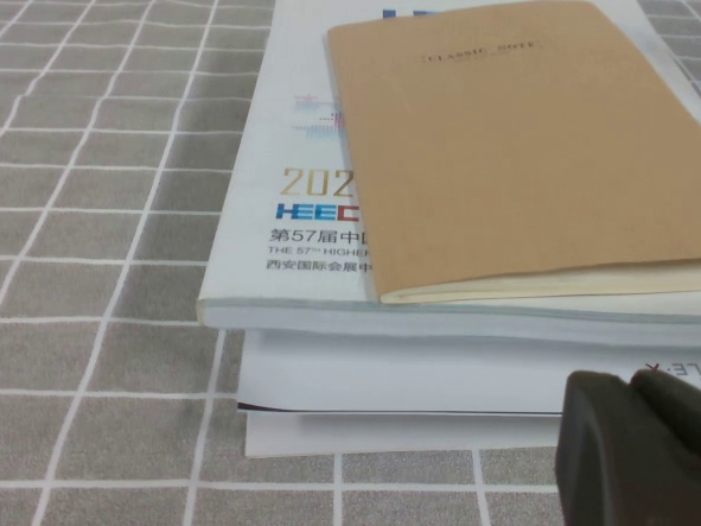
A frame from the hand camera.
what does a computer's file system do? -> It organizes how files are stored, named and retrieved on a drive.
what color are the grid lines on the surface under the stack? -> white
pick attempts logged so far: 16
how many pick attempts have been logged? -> 16 pick attempts
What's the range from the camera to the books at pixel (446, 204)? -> 0.275 m from the camera.
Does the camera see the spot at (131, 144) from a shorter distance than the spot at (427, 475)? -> Nope
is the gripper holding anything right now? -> no, nothing visible in its grip
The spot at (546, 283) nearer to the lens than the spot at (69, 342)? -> Yep
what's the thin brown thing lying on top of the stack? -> It's a notebook with a plain cover that reads "Classic Note".
